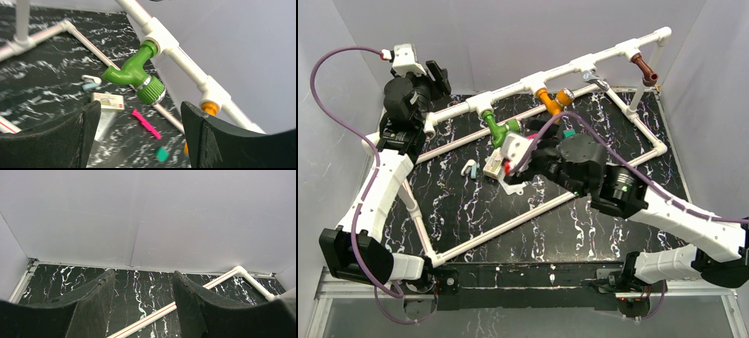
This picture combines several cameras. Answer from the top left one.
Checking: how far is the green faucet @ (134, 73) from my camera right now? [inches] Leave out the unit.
7.9
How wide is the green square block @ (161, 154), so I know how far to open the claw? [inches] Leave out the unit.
2.0
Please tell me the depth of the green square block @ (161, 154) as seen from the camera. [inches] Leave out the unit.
23.4
